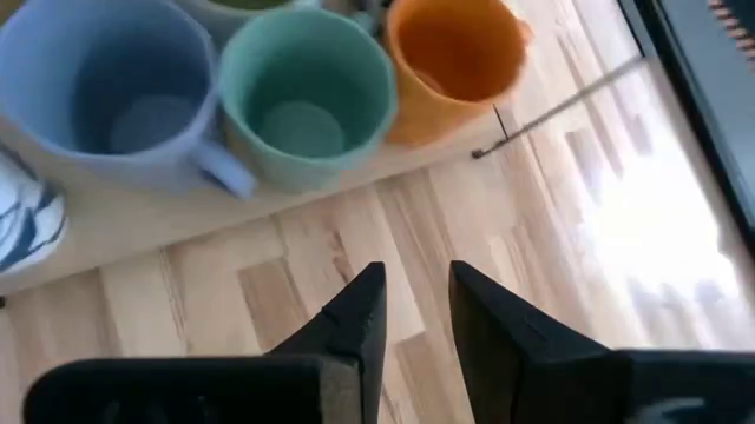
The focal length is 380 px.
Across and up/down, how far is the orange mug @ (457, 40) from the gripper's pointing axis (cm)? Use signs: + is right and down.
3.9, -7.4
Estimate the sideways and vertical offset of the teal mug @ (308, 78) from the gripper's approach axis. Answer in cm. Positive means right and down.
-5.9, -5.0
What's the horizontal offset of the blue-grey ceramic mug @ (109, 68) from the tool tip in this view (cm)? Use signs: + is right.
-16.2
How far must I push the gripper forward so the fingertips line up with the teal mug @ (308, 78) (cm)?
15.9
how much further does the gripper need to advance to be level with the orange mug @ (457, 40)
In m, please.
0.194
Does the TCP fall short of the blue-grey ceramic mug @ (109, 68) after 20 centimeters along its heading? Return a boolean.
false
